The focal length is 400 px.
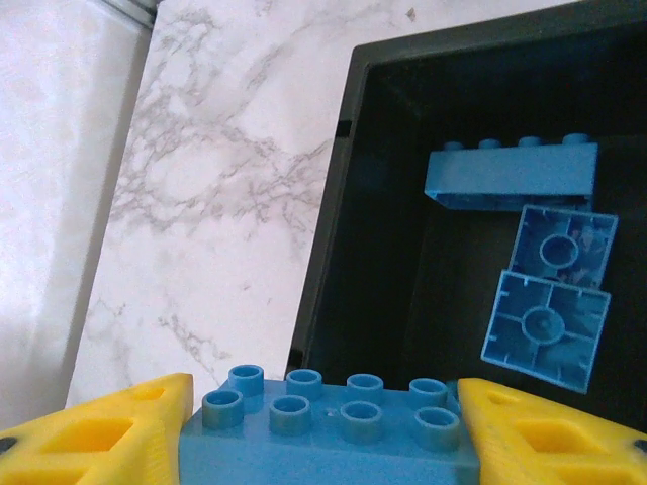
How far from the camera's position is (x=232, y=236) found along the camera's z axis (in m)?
0.31

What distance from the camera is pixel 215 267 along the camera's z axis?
0.31m

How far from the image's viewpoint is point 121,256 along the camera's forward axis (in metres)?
0.41

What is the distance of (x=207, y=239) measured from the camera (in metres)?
0.32

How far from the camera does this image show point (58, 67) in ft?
1.46

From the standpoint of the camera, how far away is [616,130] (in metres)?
0.16

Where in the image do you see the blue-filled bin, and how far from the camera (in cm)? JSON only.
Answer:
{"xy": [334, 202], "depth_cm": 15.0}

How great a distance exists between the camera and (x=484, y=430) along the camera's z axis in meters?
0.07

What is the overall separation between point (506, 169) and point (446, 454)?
0.12 m

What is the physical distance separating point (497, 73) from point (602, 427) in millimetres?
113

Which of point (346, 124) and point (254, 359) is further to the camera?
point (254, 359)

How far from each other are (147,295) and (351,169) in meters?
0.28

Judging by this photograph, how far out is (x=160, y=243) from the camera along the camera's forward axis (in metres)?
0.36

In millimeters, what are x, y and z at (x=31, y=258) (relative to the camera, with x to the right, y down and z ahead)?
(-332, 14, 449)

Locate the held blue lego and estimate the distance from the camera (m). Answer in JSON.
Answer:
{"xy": [329, 435], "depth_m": 0.083}

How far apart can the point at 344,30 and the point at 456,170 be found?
15.8cm

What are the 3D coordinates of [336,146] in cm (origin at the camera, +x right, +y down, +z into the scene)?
(0.5, -3.9, 15.4)

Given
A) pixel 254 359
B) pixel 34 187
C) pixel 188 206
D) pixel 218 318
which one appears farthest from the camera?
pixel 34 187

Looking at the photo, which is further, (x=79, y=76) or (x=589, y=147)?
(x=79, y=76)
